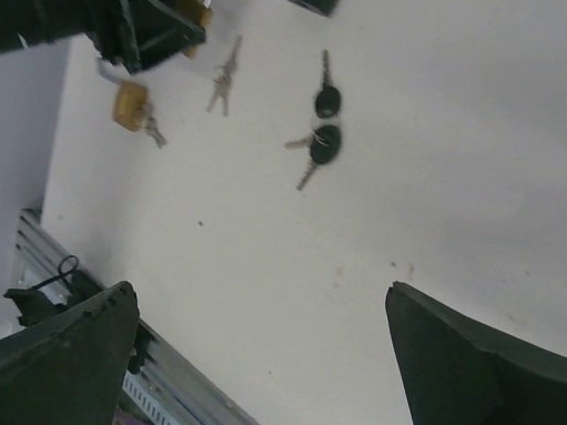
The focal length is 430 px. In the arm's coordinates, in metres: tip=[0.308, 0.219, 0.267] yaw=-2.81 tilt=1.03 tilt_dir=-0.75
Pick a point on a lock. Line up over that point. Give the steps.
Lock: pixel (194, 7)
Going straight down, the gripper lands at: (453, 254)
Offset right in the picture ≈ -0.215 m
Offset up in the picture ≈ 0.229 m
Picture right, in the arm's axes = (cos(yaw), sin(yaw)) = (cos(-2.81), sin(-2.81)) = (-0.946, -0.326)
Picture up, in the arm's axes = (-sin(yaw), cos(yaw)) = (0.326, -0.946)
Move = offset right × picture right + offset up × picture up = -0.215 × (-0.946, -0.326) + 0.229 × (0.326, -0.946) = (0.278, -0.147) m
Goal = tip + move = (0.308, 0.219) + (0.278, -0.147) = (0.586, 0.072) m
Length of the move = √(0.278² + (-0.147)²) = 0.314 m
Lined up to begin with (within 0.02 m)? 0.314 ≥ 0.02, so no
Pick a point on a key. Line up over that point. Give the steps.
Key: pixel (327, 102)
Going straight down, the gripper lands at: (453, 254)
Offset right in the picture ≈ -0.109 m
Offset up in the picture ≈ 0.136 m
Picture right, in the arm's axes = (cos(yaw), sin(yaw)) = (cos(-2.81), sin(-2.81)) = (-0.946, -0.326)
Picture up, in the arm's axes = (-sin(yaw), cos(yaw)) = (0.326, -0.946)
Move = offset right × picture right + offset up × picture up = -0.109 × (-0.946, -0.326) + 0.136 × (0.326, -0.946) = (0.147, -0.093) m
Goal = tip + move = (0.308, 0.219) + (0.147, -0.093) = (0.455, 0.126) m
Length of the move = √(0.147² + (-0.093)²) = 0.174 m
Lined up to begin with (within 0.02 m)? 0.174 ≥ 0.02, so no
